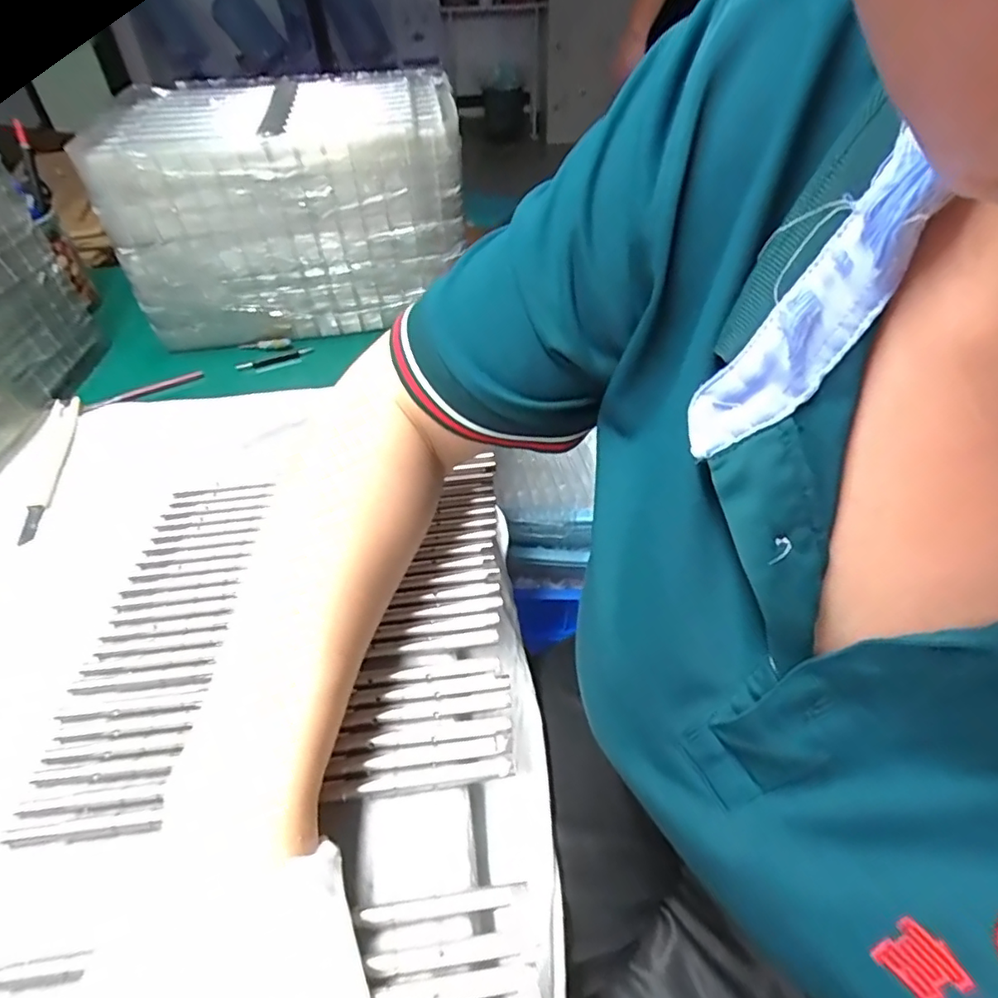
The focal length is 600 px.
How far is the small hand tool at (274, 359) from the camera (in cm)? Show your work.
Edge pixels: (235, 369), (313, 348)
Physical size across the line of sight ≈ 6.9 cm
Size in pixels = √((313 - 235)² + (369 - 348)²) = 81 px
Distance from the camera = focal length · physical size / size in pixels = 600 · 6.9 / 81 = 51.1 cm
